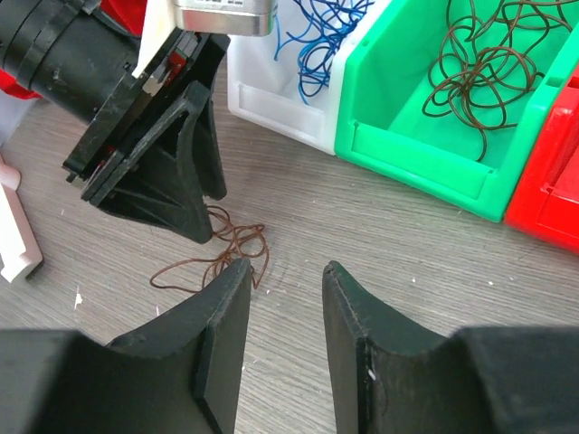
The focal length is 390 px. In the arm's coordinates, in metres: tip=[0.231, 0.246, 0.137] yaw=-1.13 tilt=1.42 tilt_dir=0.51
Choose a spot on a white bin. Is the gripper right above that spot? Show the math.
White bin: at (263, 79)
Where the gripper would land: (364, 341)
Error right in the image: about -0.060 m
Error up in the image: about 0.229 m
Image right, in the arm's axes = (cos(yaw), sin(yaw)) = (cos(-1.13), sin(-1.13)) = (0.427, -0.904)
Image up, in the arm's axes = (-sin(yaw), cos(yaw)) = (0.904, 0.427)
Move = error right * image right + error up * image up = -0.060 * (0.427, -0.904) + 0.229 * (0.904, 0.427) = (0.181, 0.152) m
Goal = tip + move = (0.231, 0.246) + (0.181, 0.152) = (0.412, 0.398) m
Length of the move = sqrt(0.181^2 + 0.152^2) = 0.236 m
Lined up (within 0.02 m)? 0.236 >= 0.02, so no
